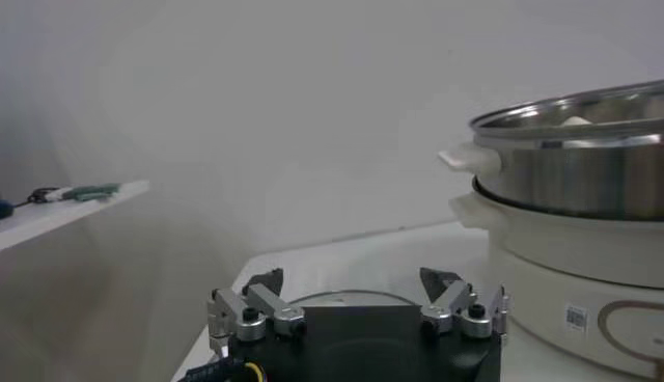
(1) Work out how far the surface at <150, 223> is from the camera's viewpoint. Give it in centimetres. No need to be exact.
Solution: About 71 cm.
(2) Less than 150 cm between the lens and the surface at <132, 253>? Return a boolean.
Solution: True
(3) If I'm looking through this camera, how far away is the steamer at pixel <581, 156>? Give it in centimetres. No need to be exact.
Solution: About 25 cm.
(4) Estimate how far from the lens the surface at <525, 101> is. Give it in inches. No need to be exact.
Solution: About 25 in.
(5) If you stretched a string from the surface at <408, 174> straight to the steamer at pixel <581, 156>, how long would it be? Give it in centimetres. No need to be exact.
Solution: About 42 cm.
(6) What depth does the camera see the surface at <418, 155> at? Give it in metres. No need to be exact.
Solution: About 0.66 m.
